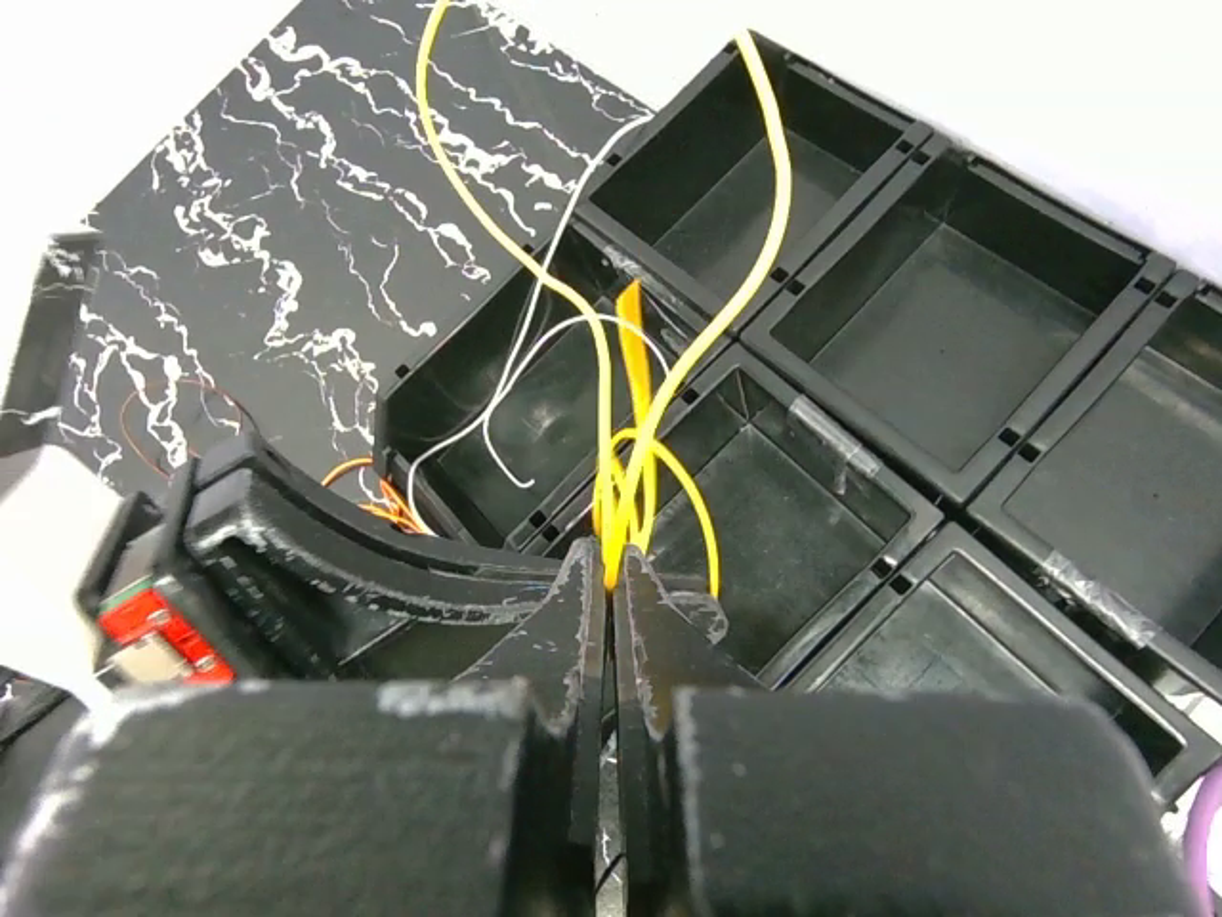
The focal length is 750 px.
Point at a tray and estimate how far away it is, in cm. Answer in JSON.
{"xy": [965, 300], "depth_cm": 40.6}
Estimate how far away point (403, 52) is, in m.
0.561
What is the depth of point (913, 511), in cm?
30.8
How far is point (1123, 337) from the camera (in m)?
0.307
